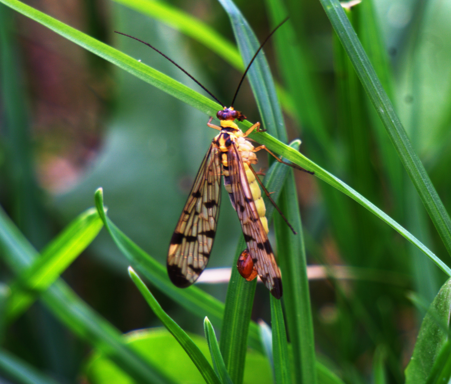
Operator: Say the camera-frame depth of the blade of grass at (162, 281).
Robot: approx. 46 millimeters
